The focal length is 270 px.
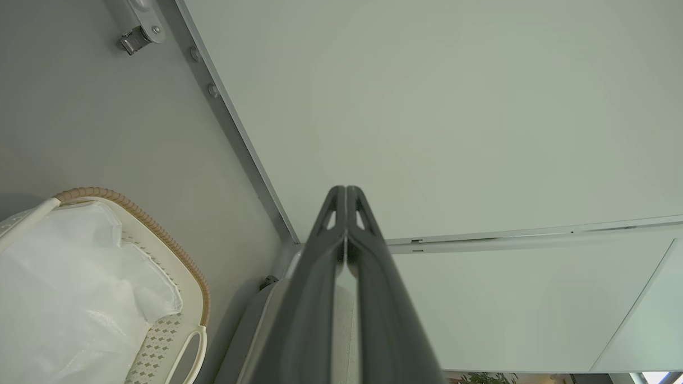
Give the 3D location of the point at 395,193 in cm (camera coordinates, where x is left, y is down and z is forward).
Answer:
(-15.1, 0.2, 76.1)

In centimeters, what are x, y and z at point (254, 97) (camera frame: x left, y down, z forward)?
(21.8, -23.8, 68.6)

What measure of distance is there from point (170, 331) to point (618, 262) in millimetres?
1117

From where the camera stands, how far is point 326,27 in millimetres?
585

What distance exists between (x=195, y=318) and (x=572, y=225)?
92.3cm

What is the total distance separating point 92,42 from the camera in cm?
46.8

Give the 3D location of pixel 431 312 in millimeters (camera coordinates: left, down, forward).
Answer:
(-330, 441, 984)

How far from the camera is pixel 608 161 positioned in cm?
61.1

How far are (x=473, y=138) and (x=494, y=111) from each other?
71mm

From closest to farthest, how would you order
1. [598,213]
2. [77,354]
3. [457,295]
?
[77,354] → [598,213] → [457,295]

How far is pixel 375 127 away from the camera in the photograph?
0.677 meters

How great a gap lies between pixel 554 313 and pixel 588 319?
0.372 ft

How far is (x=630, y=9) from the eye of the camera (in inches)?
18.56

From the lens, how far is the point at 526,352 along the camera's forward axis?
1019 mm

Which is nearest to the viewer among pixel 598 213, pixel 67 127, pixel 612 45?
pixel 67 127

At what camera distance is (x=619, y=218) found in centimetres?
67.5

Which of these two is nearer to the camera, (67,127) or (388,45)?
(67,127)

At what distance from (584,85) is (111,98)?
92.8 centimetres

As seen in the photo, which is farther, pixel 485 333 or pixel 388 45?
pixel 485 333

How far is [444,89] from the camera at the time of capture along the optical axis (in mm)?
607

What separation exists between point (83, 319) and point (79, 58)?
1.404 ft

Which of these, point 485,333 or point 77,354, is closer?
point 77,354

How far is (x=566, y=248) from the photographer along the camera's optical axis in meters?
0.749
